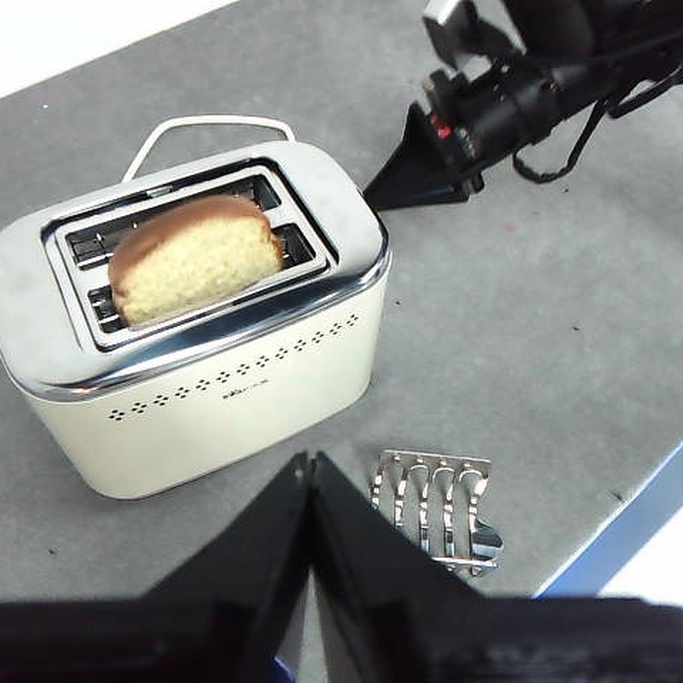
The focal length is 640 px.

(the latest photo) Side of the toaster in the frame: left.
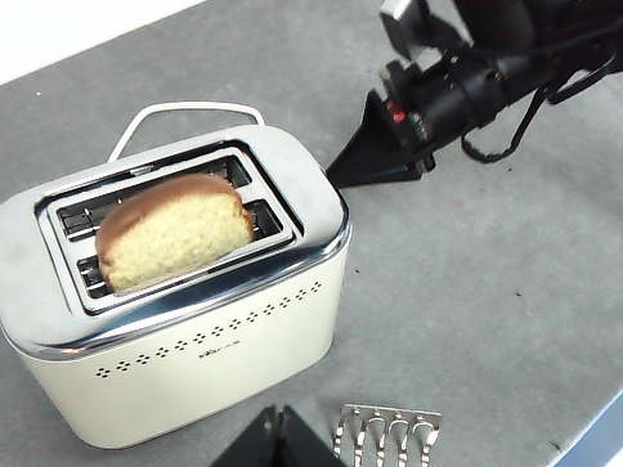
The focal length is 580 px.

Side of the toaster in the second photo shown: left.
